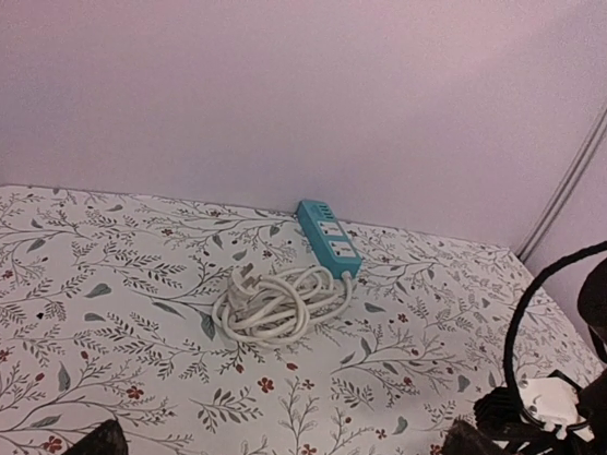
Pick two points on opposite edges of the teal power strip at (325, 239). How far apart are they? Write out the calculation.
Real size ≈ 5.5 cm
Opposite edges: (312, 248), (342, 230)
Size in the image = √((342 - 312)² + (248 - 230)²) = 35 px
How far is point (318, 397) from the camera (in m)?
0.36
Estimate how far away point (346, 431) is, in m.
0.34
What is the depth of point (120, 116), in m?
0.46
